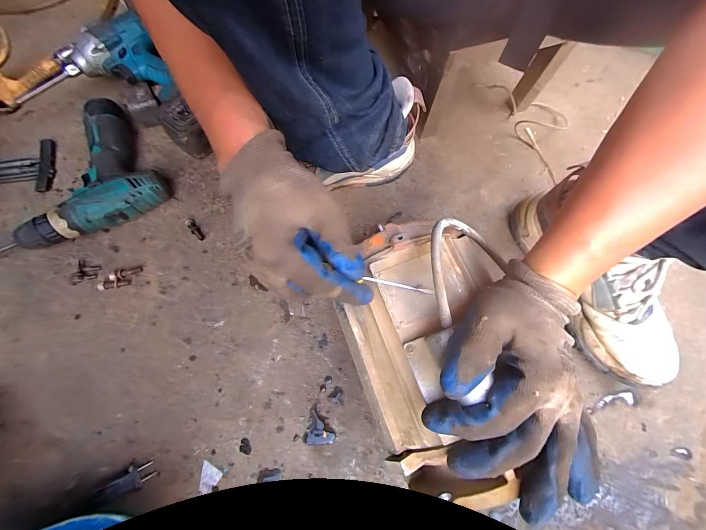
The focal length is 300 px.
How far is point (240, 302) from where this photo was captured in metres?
0.417

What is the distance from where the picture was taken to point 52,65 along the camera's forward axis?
51.6cm

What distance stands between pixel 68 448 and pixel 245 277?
0.915 feet

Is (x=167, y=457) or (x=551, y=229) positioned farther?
(x=167, y=457)

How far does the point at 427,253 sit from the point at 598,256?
12.4 cm

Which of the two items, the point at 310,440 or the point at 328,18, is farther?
the point at 310,440

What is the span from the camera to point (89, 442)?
0.357 meters

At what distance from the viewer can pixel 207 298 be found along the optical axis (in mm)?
418

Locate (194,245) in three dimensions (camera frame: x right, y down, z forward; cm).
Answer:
(-23.2, -2.9, 44.2)

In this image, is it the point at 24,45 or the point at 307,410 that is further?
the point at 24,45

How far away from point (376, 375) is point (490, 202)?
352 mm

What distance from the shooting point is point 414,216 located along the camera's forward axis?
476 millimetres

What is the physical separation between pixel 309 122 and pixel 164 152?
355 millimetres

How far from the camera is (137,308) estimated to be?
41.1 cm

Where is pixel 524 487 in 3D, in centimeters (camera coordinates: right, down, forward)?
(12.1, 15.7, 21.4)

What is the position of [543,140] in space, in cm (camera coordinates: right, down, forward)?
(34.5, -22.6, 54.7)

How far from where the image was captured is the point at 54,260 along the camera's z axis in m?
0.424

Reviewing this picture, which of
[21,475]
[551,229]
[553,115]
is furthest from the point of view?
[553,115]

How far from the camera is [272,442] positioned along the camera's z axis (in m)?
0.363

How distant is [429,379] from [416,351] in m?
0.023

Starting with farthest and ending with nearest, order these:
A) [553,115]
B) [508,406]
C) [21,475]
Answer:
[553,115], [21,475], [508,406]

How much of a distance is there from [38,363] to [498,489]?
1.743 feet

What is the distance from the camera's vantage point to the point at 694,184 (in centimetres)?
18.4
